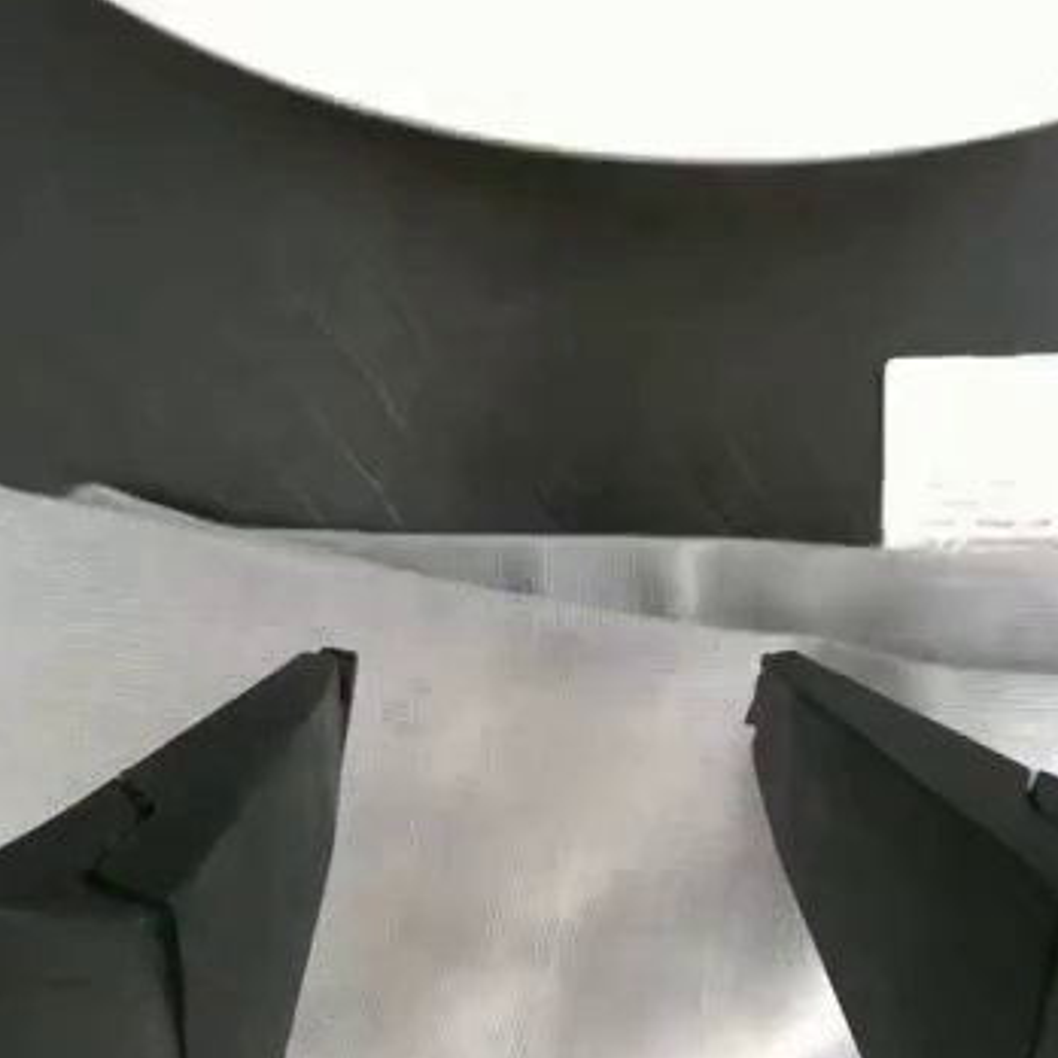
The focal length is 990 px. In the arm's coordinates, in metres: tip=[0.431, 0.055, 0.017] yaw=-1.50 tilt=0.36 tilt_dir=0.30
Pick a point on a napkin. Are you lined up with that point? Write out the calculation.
Napkin: pixel (545, 877)
Going straight down, the gripper lands at: (570, 689)
Gap right in the picture ≈ -0.003 m
Gap up in the picture ≈ -0.025 m
Picture right, in the arm's axes = (cos(yaw), sin(yaw)) = (cos(-1.50), sin(-1.50)) = (0.071, -0.997)
Picture up, in the arm's axes = (-sin(yaw), cos(yaw)) = (0.997, 0.071)
Move = gap right × picture right + gap up × picture up = -0.003 × (0.071, -0.997) + (-0.025) × (0.997, 0.071) = (-0.025, 0.001) m
Target = tip + move = (0.431, 0.055) + (-0.025, 0.001) = (0.406, 0.056) m
Length of the move = √((-0.025)² + 0.001²) = 0.025 m
Lined up (within 0.02 m)? 0.025 ≥ 0.02, so no
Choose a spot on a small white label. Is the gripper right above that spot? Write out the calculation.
Small white label: pixel (986, 454)
Going straight down, the gripper lands at: (570, 689)
Gap right in the picture ≈ 0.053 m
Gap up in the picture ≈ 0.029 m
Picture right, in the arm's axes = (cos(yaw), sin(yaw)) = (cos(-1.50), sin(-1.50)) = (0.071, -0.997)
Picture up, in the arm's axes = (-sin(yaw), cos(yaw)) = (0.997, 0.071)
Move = gap right × picture right + gap up × picture up = 0.053 × (0.071, -0.997) + 0.029 × (0.997, 0.071) = (0.033, -0.051) m
Target = tip + move = (0.431, 0.055) + (0.033, -0.051) = (0.464, 0.004) m
Length of the move = √(0.033² + (-0.051)²) = 0.061 m
Lined up (within 0.02 m)? 0.061 ≥ 0.02, so no
